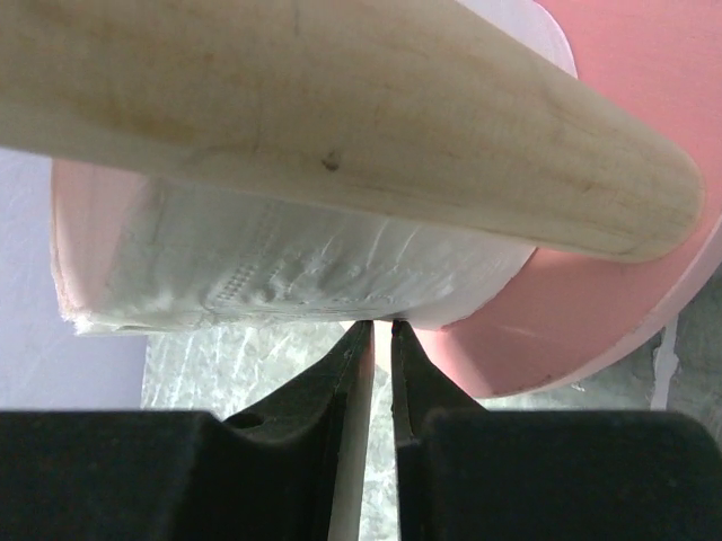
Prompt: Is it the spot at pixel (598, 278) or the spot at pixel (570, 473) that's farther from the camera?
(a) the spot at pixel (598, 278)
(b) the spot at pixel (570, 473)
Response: a

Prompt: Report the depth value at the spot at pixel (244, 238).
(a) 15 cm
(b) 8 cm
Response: b

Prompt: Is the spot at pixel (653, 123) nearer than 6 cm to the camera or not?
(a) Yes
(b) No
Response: b

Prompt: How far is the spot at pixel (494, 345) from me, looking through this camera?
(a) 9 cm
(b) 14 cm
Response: b

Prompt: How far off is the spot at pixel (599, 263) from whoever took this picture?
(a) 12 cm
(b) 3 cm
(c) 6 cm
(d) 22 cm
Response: a

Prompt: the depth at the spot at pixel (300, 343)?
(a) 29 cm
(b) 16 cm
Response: a

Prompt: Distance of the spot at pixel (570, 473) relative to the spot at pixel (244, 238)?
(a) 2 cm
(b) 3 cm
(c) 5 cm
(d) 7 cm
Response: d

